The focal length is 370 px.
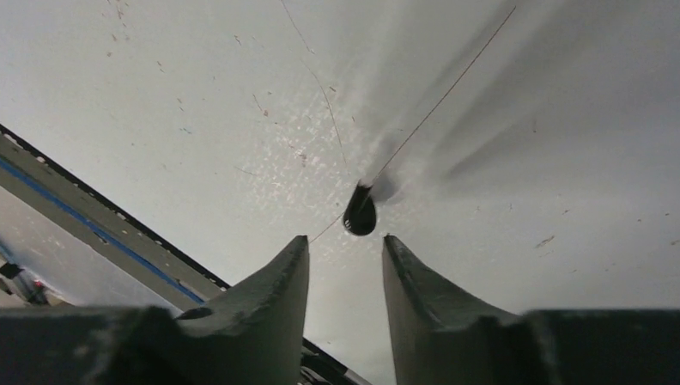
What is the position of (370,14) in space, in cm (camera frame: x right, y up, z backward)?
(0.9, 5.5, -11.4)

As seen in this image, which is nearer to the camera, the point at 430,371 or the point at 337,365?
the point at 430,371

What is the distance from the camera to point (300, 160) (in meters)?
0.17

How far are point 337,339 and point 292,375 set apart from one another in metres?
0.20

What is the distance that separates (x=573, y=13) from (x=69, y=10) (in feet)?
0.66

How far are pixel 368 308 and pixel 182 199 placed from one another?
0.14 metres

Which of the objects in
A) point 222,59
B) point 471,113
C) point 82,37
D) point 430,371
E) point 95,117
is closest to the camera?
point 430,371

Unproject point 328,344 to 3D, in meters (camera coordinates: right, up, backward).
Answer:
(-0.009, -0.125, -0.302)

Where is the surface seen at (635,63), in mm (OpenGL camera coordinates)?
(76, 33, -93)

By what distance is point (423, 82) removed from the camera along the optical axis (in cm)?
12.1

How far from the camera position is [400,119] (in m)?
0.13

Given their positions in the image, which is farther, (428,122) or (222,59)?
(222,59)

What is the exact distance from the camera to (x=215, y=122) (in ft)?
0.58

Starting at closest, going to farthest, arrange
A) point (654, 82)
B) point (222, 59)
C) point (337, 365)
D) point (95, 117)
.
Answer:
point (654, 82) < point (222, 59) < point (95, 117) < point (337, 365)

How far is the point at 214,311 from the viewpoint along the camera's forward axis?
0.07m

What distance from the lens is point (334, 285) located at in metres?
0.23

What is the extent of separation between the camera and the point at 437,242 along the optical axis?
0.549 ft

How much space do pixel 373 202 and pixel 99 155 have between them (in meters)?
0.20

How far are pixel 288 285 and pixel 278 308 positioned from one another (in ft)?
0.04

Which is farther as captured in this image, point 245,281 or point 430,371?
point 245,281

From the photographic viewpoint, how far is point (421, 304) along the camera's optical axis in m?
0.08

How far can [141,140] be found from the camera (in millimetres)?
219

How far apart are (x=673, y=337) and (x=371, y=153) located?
12.3 centimetres
